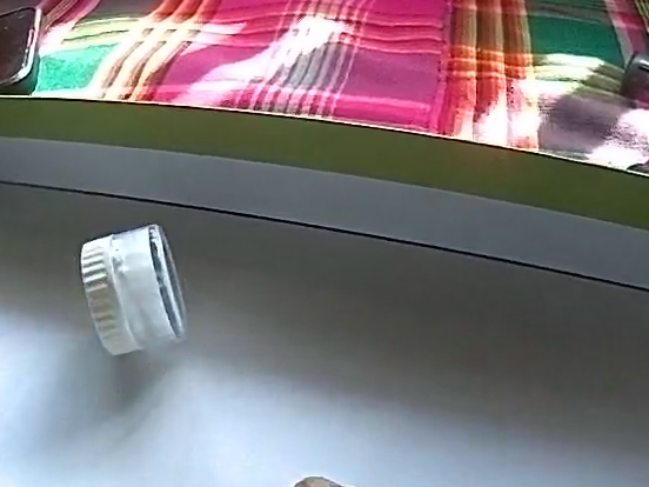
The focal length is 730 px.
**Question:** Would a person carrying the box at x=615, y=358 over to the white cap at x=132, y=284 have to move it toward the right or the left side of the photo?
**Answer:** left

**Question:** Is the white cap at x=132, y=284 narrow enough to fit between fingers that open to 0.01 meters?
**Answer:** no

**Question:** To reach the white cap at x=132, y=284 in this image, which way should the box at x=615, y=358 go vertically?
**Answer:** up

